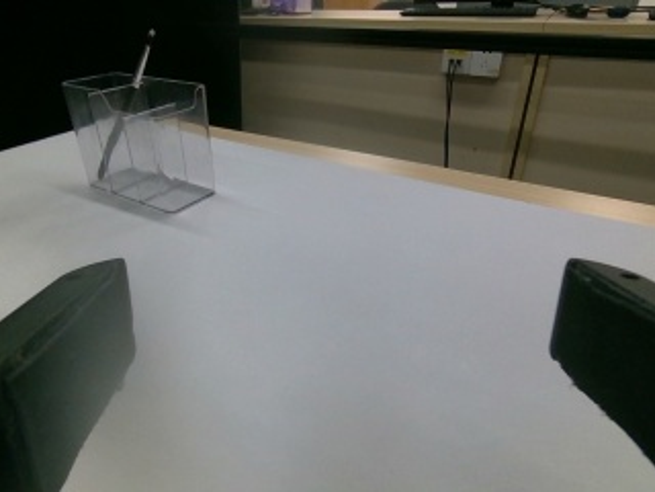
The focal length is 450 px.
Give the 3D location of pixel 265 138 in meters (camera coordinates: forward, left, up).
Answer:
(0.645, 0.092, 0.157)

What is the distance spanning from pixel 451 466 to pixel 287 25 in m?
1.285

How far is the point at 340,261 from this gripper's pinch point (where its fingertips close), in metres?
0.210

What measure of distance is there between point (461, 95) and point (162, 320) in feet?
4.557

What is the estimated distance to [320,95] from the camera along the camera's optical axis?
1639 millimetres

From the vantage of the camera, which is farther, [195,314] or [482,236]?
[482,236]

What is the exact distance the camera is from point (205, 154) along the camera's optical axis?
0.397m

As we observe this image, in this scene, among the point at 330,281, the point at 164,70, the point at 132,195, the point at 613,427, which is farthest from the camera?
the point at 164,70

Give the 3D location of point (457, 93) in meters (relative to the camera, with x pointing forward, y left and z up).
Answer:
(1.439, -0.412, 0.486)

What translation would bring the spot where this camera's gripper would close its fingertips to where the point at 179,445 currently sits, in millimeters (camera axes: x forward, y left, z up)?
(79, 68, -81)

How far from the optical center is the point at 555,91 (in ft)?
4.403

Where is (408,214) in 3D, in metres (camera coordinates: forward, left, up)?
(0.390, -0.069, 0.027)

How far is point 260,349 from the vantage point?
245 mm

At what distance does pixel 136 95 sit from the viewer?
0.407m

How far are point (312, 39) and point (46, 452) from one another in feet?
4.234

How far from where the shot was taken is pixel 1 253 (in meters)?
0.326

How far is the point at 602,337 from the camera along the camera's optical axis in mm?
78

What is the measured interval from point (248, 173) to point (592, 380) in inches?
16.49

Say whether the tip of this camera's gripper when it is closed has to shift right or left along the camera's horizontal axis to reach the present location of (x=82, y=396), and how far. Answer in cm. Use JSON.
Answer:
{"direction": "left", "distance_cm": 4.1}

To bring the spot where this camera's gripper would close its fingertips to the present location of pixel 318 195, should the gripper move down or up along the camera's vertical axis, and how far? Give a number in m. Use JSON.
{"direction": "up", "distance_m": 0.053}

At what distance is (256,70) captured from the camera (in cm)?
170.6

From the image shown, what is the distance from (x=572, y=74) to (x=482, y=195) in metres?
1.134

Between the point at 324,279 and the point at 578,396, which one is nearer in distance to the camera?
the point at 578,396

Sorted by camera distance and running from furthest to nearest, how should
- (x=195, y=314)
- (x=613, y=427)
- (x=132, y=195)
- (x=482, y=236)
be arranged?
1. (x=132, y=195)
2. (x=482, y=236)
3. (x=195, y=314)
4. (x=613, y=427)

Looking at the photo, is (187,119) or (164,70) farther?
(164,70)

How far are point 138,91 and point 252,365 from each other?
0.306 m

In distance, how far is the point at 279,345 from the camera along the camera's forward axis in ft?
0.814
